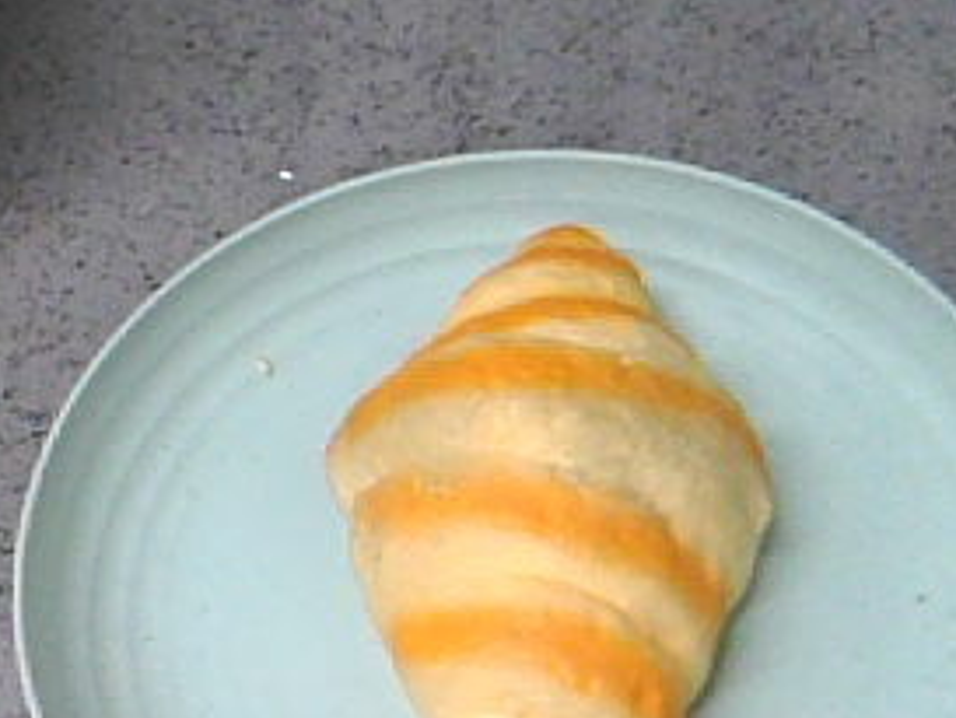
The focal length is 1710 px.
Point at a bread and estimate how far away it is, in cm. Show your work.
Position in the image: (551, 485)
Edges: (393, 653), (768, 517)
Size in pixels = √((768 − 393)² + (653 − 517)²) = 399 px
Physical size ≈ 7.5 cm
Distance = focal length × physical size / size in pixels = 1710 × 7.5 / 399 = 32.1 cm
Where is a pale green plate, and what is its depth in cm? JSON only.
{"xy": [201, 656], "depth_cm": 35.0}
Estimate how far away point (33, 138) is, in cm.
45.3
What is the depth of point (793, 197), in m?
0.398
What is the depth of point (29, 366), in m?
0.408
